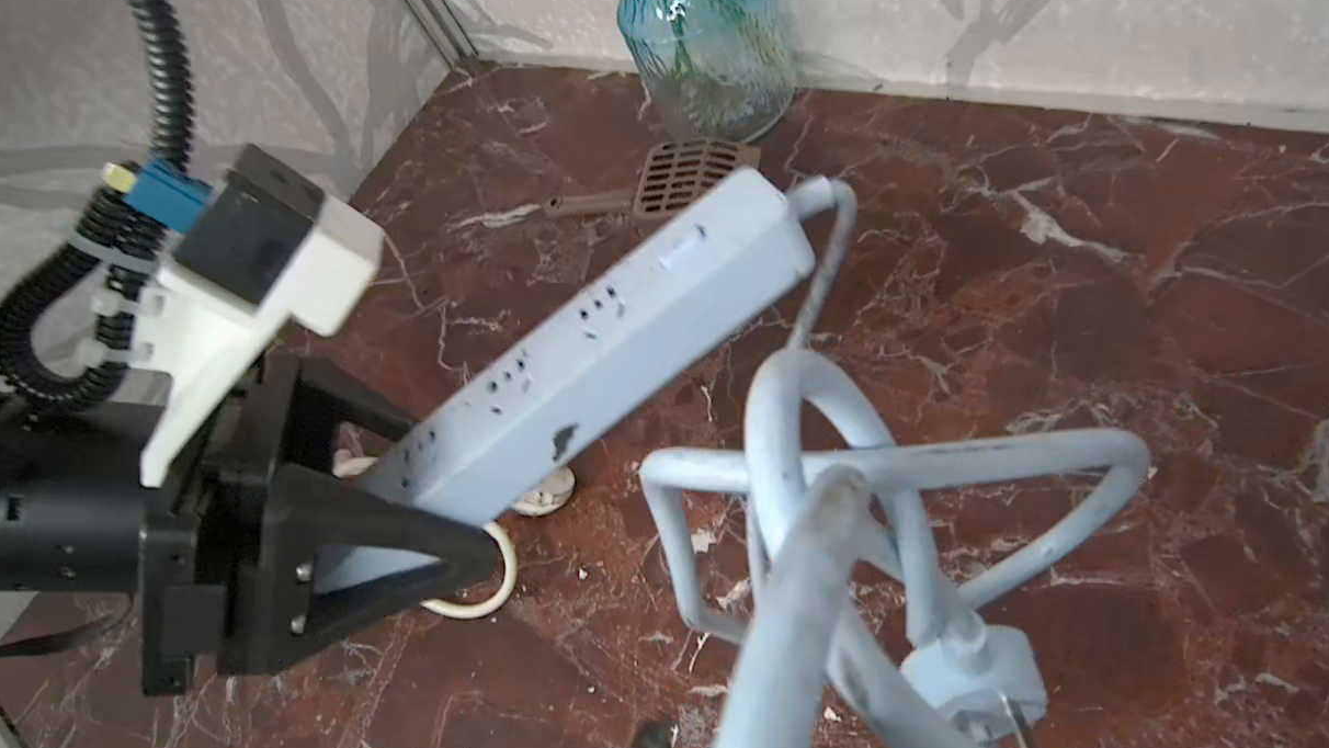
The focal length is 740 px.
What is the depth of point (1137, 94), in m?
0.54
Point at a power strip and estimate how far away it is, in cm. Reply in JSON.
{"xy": [728, 255], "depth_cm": 25.2}
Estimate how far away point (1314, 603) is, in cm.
33.9
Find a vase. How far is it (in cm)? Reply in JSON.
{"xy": [699, 17], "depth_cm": 55.8}
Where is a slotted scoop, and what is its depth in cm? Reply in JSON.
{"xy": [684, 168], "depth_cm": 60.3}
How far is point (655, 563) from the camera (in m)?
0.46
